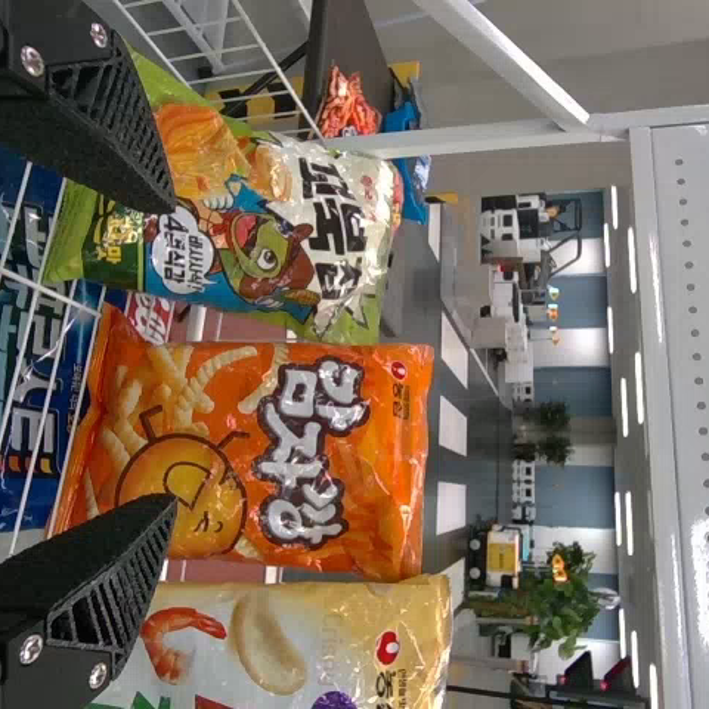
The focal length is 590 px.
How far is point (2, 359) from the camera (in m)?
0.374
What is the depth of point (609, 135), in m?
0.436
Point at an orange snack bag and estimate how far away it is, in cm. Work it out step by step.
Pixel: (288, 449)
Opposite edges: (79, 424), (424, 467)
Apparent size = √((424 - 79)² + (467 - 424)²) = 348 px
Physical size ≈ 22.2 cm
Distance = focal length × physical size / apparent size = 590 × 22.2 / 348 = 37.6 cm
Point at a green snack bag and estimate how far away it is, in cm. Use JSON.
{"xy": [275, 235], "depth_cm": 38.7}
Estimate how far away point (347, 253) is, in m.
0.424
